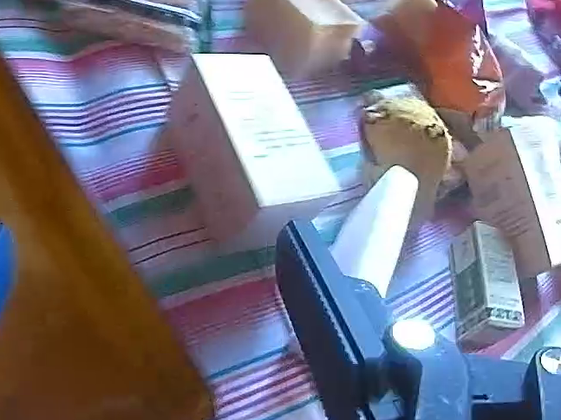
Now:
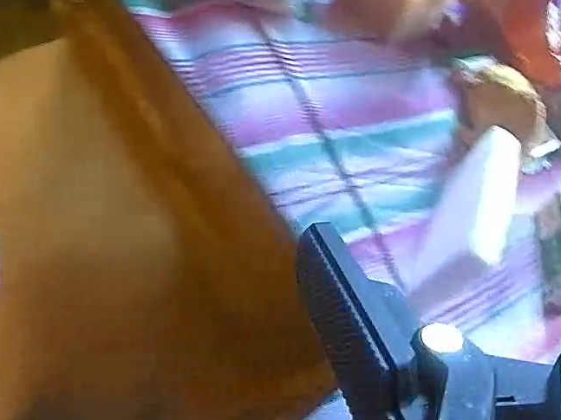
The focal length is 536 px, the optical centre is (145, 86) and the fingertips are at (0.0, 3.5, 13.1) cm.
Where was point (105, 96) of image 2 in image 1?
out of view
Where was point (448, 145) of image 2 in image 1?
[355, 181]
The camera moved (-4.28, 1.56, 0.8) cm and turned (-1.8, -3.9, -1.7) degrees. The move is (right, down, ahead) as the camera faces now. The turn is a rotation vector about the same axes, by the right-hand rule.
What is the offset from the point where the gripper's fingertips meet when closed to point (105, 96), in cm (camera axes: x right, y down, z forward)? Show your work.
Same point in image 1: out of view, so can't triangulate
Depth by eye ≈ 29.4 cm
Right of the camera = (x − centre x) × depth ÷ focal length = (105 − 145) × 29.4 ÷ 536 = -2.2 cm
Down from the camera = (y − centre y) × depth ÷ focal length = (96 − 86) × 29.4 ÷ 536 = 0.5 cm
From the fingertips = (right, down, depth) − fingertips = (-2.2, 0.5, 29.4) − (0.0, 3.5, 13.1) = (-2.2, -3.0, 16.3) cm
Between the fingers? no
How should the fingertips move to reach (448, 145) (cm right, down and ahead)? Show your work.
Same point in image 1: (355, 181)
Lens distortion: too large to triangulate
Depth by eye ≈ 30.7 cm
Right of the camera ≈ 19.8 cm
Down from the camera ≈ 3.8 cm
From the fingertips = (right, down, depth) − fingertips = (19.8, 3.8, 30.7) − (0.0, 3.5, 13.1) = (19.8, 0.3, 17.6) cm
Between the fingers? no
